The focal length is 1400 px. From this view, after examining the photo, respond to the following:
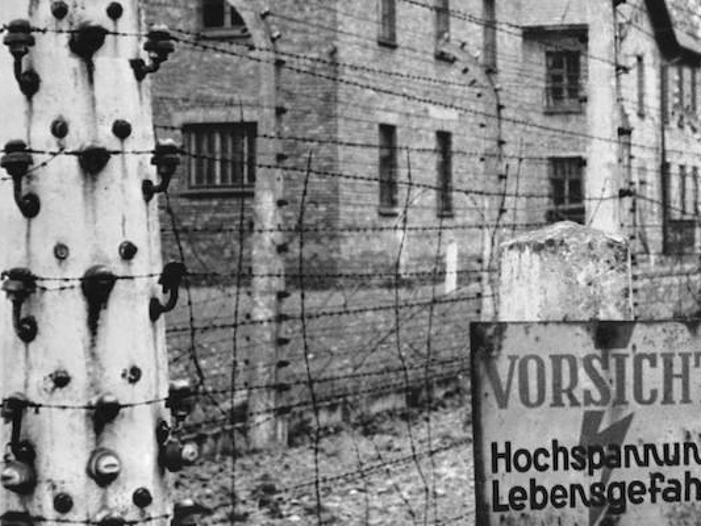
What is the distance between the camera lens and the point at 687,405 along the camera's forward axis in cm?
440

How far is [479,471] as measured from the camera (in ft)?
14.2

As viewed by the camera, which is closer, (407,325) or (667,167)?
(407,325)

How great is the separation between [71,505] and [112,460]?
0.17 metres

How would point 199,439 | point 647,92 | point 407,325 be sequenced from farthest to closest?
1. point 647,92
2. point 407,325
3. point 199,439

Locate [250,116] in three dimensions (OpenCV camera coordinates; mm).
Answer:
(-1480, -2171, 20678)

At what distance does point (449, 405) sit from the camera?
1416cm

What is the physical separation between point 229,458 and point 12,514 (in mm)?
6097

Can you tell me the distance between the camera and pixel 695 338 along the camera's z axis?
4.44 m

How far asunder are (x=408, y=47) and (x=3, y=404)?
1861cm

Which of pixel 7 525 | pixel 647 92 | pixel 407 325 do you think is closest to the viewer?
pixel 7 525

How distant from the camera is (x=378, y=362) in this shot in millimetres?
15607

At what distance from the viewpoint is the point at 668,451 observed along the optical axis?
4.39 m

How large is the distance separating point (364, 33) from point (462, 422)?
10.2 m

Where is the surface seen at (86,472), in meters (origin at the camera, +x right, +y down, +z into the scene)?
(-0.76, 0.60, 4.03)

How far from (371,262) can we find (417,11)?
16.1 ft

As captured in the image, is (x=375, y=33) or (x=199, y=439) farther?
(x=375, y=33)

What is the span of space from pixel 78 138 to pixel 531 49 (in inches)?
1207

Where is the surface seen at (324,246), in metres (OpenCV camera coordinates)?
(-0.38, -0.24, 20.23)

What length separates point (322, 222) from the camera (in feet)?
67.3

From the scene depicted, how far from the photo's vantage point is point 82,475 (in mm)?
4030

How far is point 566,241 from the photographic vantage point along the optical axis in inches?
196

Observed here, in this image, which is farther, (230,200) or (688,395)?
(230,200)
